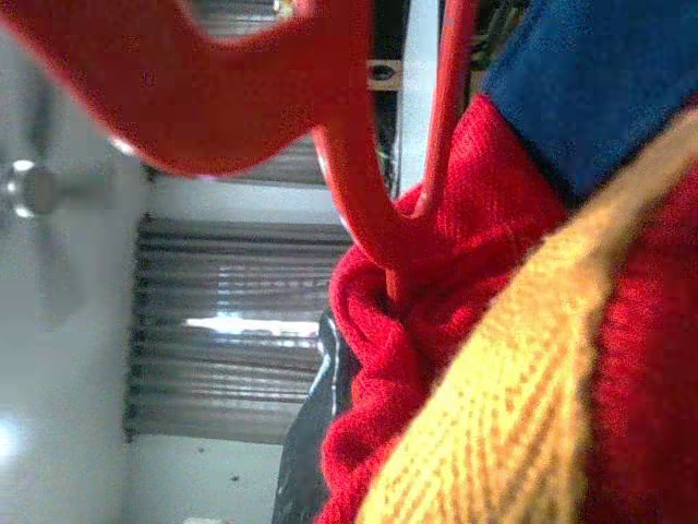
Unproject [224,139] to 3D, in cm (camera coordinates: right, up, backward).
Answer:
(-1.5, 1.4, -5.0)

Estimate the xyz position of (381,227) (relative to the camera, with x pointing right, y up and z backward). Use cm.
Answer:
(0.4, 0.5, -6.5)

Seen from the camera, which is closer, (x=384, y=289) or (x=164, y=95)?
(x=164, y=95)

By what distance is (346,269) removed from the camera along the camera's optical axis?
3.20 inches

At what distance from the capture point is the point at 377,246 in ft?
0.219

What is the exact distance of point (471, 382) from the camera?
5.8cm

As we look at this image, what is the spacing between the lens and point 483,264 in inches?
2.99

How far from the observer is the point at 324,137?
61 mm

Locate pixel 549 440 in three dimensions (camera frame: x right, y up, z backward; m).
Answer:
(0.022, -0.020, -0.050)

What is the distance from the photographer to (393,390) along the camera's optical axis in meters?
0.065

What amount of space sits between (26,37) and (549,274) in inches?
2.59

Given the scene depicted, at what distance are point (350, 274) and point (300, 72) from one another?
37 millimetres

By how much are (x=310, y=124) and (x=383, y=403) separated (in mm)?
40

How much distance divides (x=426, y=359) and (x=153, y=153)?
0.047 metres

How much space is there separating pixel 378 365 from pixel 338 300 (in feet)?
0.056

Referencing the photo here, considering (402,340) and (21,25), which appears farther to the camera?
(402,340)

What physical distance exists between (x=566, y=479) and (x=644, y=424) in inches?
0.45

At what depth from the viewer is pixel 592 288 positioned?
2.25 inches

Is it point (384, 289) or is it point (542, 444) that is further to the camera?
point (384, 289)

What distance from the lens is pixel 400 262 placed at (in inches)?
2.81

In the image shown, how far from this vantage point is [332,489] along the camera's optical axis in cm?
6.4
